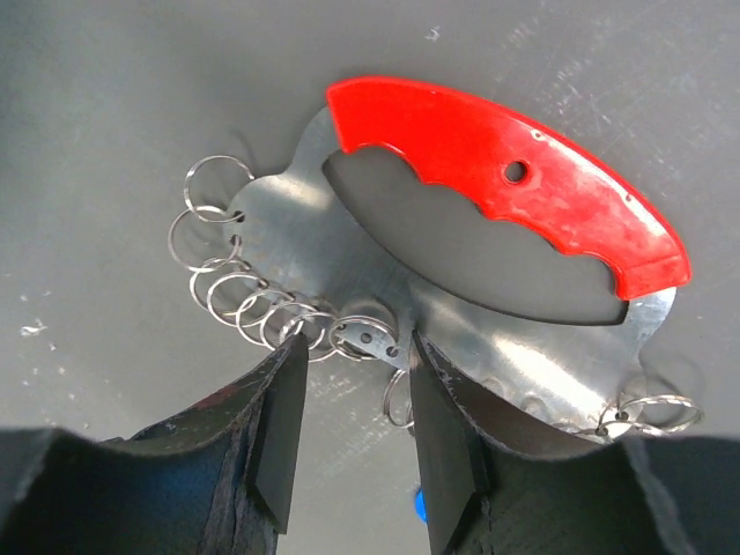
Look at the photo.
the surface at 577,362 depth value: 15 centimetres.
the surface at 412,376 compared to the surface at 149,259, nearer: The surface at 412,376.
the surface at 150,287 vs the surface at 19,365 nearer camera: The surface at 150,287.
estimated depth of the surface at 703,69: 12 centimetres.
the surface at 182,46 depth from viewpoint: 14 centimetres.
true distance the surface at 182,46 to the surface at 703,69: 15 centimetres.
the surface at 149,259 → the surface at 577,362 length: 16 centimetres.
